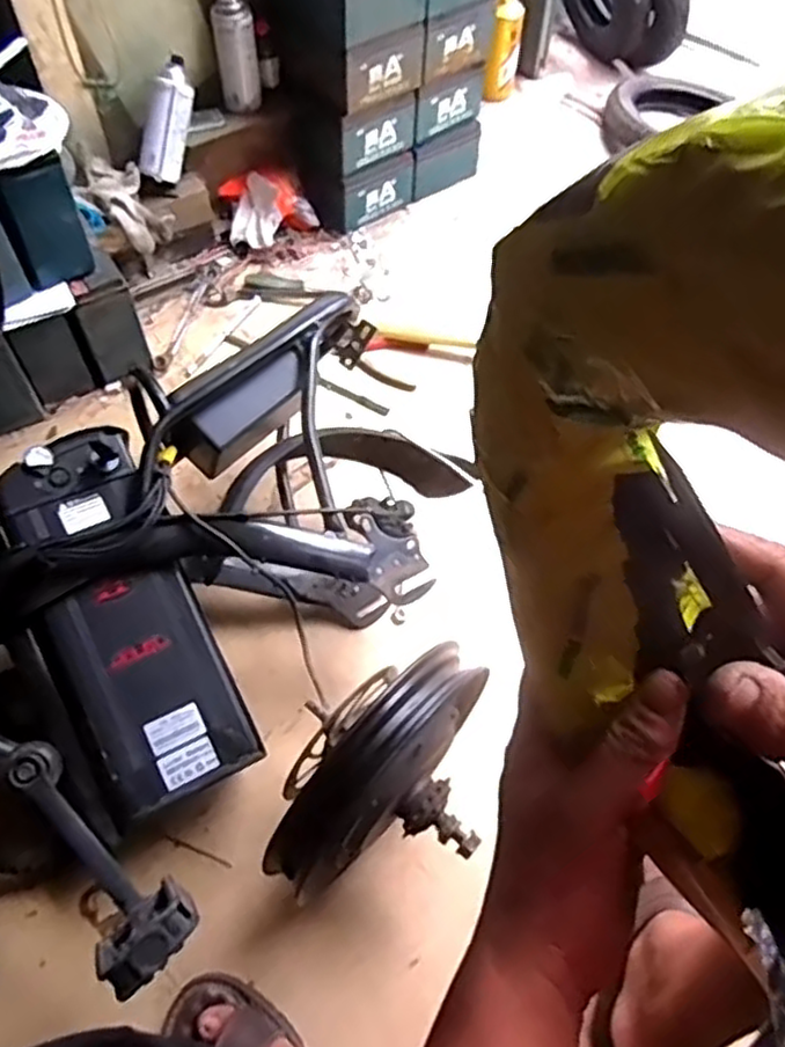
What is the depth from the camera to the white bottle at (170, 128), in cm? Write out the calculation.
Opposite edges: (179, 55), (157, 182)
Physical size parallel to the image plane ~ 19.1 cm
Apparent size = sqrt((179 - 157)**2 + (182 - 55)**2) = 129 px
Focal length ~ 770 px
Distance from the camera = focal length * physical size / apparent size = 770 * 19.1 / 129 = 114.0 cm
